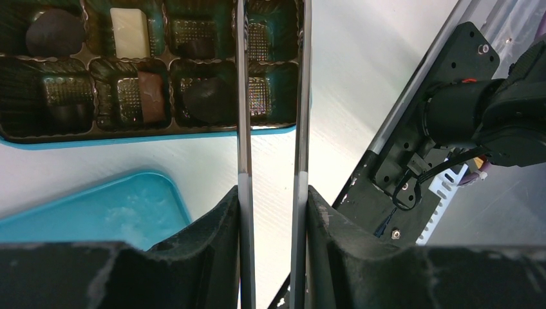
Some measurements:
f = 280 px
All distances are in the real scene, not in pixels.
Q: From the spot at column 258, row 140, how far is the spot at column 445, row 231?
A: ~0.253 m
Q: Quick one: depth of the spot at column 376, row 100?
A: ~0.275 m
Q: How far back from the lens is the spot at column 68, row 189?
A: ~0.199 m
Q: Determine the distance from the spot at column 68, row 189 to the spot at column 170, row 287.
A: ~0.199 m
Q: Along the viewing direction, how far away is the spot at column 373, row 160?
A: ~0.281 m
